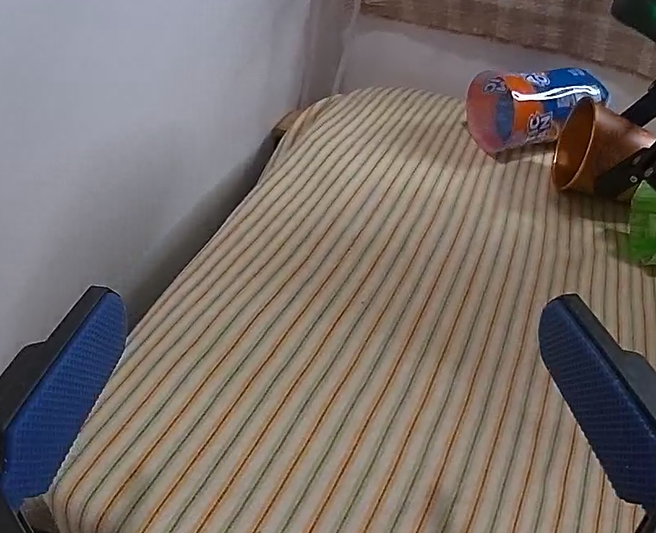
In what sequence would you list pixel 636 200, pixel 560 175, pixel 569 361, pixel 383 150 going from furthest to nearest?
pixel 383 150 > pixel 560 175 > pixel 636 200 > pixel 569 361

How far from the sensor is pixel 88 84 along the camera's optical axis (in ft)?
0.750

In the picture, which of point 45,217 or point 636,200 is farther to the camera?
point 636,200

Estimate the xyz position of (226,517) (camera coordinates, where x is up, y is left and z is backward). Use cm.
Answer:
(-9.9, 3.8, -17.3)

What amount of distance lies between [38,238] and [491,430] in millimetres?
240

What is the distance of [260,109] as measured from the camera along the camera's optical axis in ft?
1.342

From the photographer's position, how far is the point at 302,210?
314 millimetres

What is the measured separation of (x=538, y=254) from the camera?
288 millimetres

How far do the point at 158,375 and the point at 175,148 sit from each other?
16.7cm

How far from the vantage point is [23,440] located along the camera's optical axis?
70mm

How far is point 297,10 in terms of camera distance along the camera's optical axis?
40.1cm

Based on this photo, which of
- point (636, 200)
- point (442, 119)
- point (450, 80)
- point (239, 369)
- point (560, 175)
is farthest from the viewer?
point (450, 80)

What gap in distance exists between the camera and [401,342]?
0.789 feet

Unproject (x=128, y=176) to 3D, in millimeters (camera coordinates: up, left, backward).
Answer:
(51, 122, -286)

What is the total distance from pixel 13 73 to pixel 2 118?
0.85 inches

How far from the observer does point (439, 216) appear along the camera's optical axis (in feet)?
1.032

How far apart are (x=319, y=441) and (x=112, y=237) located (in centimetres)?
18.1

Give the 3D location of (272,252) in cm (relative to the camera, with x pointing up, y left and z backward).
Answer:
(0.8, 3.2, -28.6)

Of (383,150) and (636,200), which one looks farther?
(383,150)

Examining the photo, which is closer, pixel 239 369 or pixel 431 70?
pixel 239 369

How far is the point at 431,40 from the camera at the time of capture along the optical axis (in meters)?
0.441

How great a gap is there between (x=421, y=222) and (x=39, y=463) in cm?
26.7

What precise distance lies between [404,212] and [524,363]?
128 millimetres
